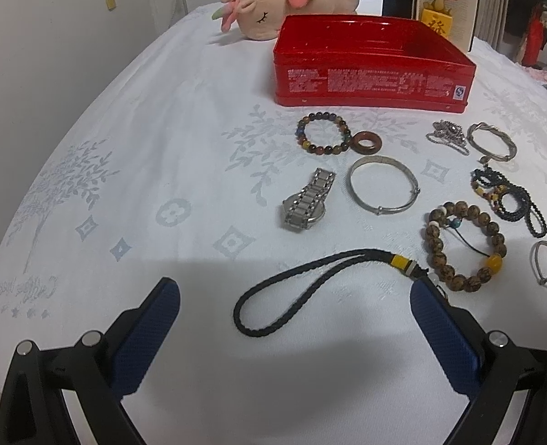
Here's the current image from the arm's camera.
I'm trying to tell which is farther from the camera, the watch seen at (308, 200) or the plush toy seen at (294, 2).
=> the plush toy
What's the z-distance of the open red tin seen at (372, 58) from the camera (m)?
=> 0.247 m
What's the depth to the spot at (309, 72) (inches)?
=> 10.7 in
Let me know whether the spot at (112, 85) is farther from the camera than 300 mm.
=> yes
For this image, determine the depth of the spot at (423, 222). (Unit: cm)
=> 19.4 cm
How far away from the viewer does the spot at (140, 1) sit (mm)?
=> 1223 mm
